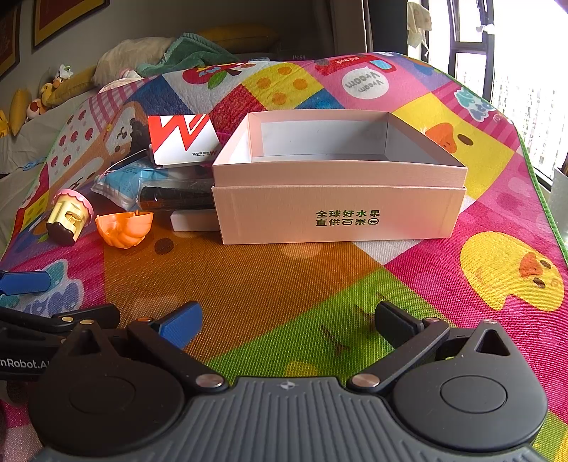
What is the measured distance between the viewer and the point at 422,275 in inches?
6.92

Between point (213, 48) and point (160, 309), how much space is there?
101.3cm

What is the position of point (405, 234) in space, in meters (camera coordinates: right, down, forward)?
(0.097, -0.005, 0.203)

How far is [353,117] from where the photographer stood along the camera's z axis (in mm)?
327

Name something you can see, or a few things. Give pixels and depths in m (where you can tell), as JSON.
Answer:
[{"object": "green cloth", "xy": [191, 53], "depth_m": 0.767}, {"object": "open pink cardboard box", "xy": [337, 213], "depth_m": 0.192}, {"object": "colourful play mat", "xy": [249, 280], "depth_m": 0.180}, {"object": "window", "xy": [515, 89]}, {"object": "red-and-white card", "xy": [180, 140], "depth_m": 0.267}]

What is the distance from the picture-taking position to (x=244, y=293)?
171 millimetres

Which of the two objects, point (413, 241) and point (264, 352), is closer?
point (264, 352)

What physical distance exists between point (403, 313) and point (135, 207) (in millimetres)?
236

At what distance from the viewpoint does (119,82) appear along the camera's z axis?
2.046 ft

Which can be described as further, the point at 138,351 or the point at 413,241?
the point at 413,241

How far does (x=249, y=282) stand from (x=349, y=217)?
0.285ft

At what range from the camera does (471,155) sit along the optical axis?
0.329 m

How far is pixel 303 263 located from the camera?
7.54 inches

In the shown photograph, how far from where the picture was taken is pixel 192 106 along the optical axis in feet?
1.346

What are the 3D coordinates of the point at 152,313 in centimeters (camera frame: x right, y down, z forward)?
(-8.9, 4.9, 15.5)

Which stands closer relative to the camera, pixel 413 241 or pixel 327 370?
pixel 327 370

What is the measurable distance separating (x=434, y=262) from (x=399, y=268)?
0.033m

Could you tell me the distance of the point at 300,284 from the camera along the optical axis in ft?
0.576
